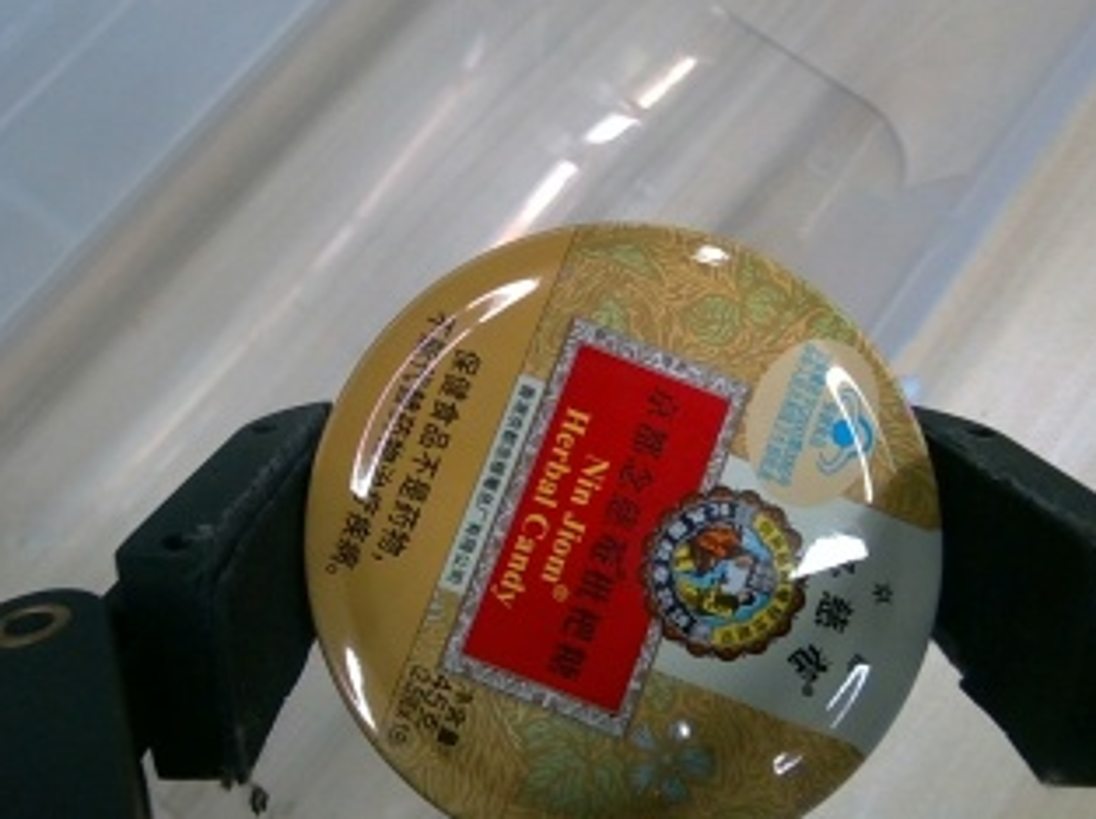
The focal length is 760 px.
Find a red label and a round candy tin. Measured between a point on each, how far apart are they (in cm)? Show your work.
Red label: at (562, 624), depth ≈ 7.7 cm
Round candy tin: at (621, 526), depth ≈ 7.7 cm
Difference across the image ≈ 1.2 cm
Depth difference = 7.7 - 7.7 = 0.0 cm
Total distance = √(difference across the image² + depth difference²) = √(1.2² + 0.0²) = 1.2 cm
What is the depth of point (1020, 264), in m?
0.244
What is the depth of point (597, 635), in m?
0.077
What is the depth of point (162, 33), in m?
0.263
